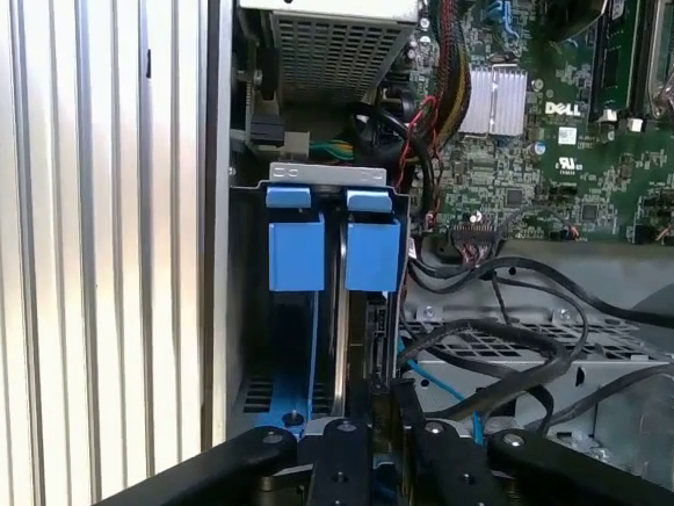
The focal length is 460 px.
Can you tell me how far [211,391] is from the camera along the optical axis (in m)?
0.168

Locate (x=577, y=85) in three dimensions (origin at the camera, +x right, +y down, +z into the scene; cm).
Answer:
(16.7, -11.6, 31.6)

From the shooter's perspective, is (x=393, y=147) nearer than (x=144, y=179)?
Yes

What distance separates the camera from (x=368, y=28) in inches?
6.58

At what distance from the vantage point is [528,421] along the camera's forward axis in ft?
0.818

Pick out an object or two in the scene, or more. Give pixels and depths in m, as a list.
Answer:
- disk [372, 254]: 0.177 m
- motherboard [553, 127]: 0.318 m

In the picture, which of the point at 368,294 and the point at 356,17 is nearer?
the point at 356,17

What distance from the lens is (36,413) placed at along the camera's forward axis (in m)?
0.327

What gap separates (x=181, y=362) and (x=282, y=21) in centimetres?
25.5

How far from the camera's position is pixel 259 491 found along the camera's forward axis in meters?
0.092

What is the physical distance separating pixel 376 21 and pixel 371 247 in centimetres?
8.1

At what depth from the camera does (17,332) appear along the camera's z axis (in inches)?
12.65

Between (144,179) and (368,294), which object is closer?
(368,294)

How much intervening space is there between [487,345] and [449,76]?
0.509 feet

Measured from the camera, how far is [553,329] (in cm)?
32.2

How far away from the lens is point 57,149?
0.314m

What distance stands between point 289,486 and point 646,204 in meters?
0.346

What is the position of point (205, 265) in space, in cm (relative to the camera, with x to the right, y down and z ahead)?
(-4.6, 0.4, 16.4)
